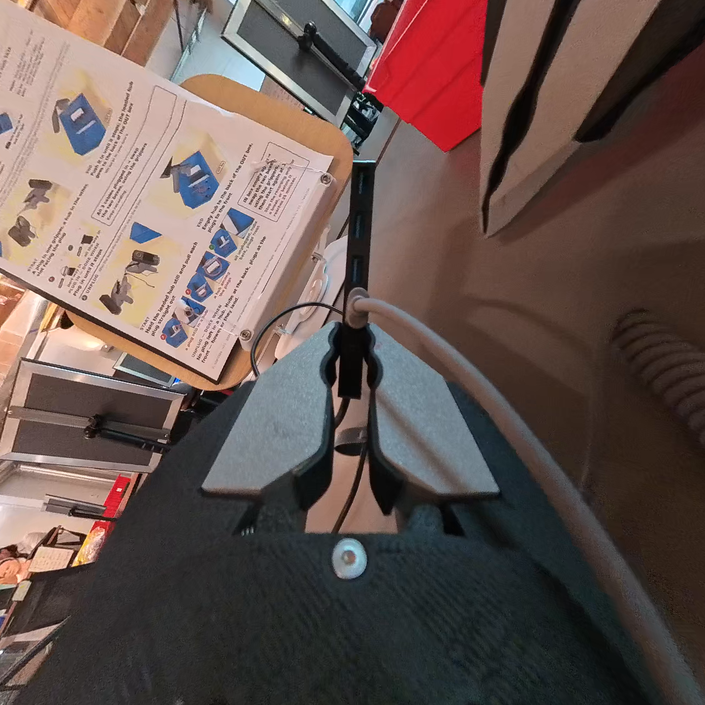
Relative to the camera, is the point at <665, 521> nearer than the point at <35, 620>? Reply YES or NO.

YES

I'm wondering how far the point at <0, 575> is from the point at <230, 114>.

about 6.046 m

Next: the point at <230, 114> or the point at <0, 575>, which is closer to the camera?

the point at <230, 114>

